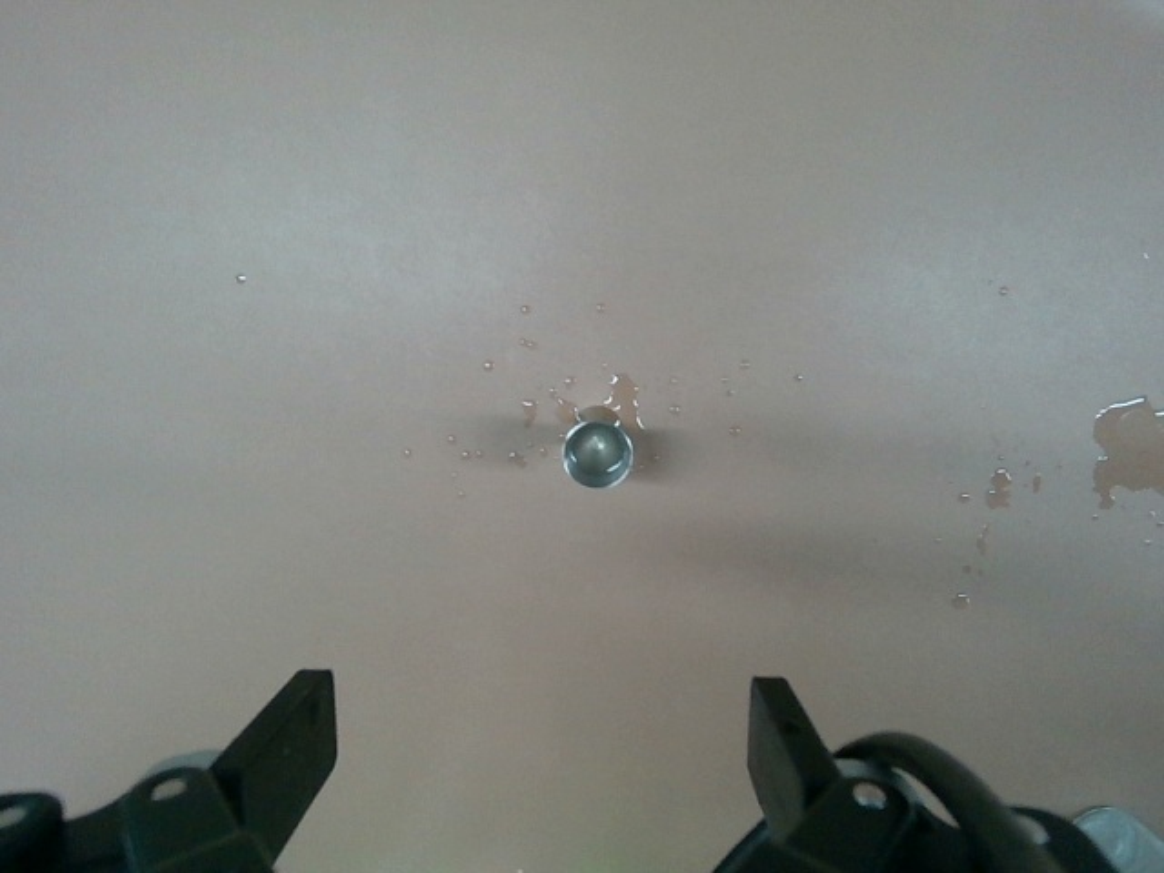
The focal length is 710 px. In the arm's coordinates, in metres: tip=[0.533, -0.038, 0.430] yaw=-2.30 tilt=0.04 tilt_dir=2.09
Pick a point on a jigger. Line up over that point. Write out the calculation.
Jigger: pixel (595, 453)
Going straight down, the gripper lands at: (578, 477)
Offset right in the image ≈ 0.012 m
Offset up in the image ≈ 0.016 m
Image right, in the arm's axes = (cos(yaw), sin(yaw)) = (cos(-2.30), sin(-2.30)) = (-0.666, -0.746)
Image up, in the arm's axes = (-sin(yaw), cos(yaw)) = (0.746, -0.666)
Move = offset right × image right + offset up × image up = 0.012 × (-0.666, -0.746) + 0.016 × (0.746, -0.666) = (0.004, -0.020) m
New position = tip + move = (0.533, -0.038) + (0.004, -0.020) = (0.537, -0.058) m
Length of the move = √(0.004² + (-0.020)²) = 0.02040 m
Lined up to begin with (within 0.02 m)? 0.02040 ≥ 0.02, so no
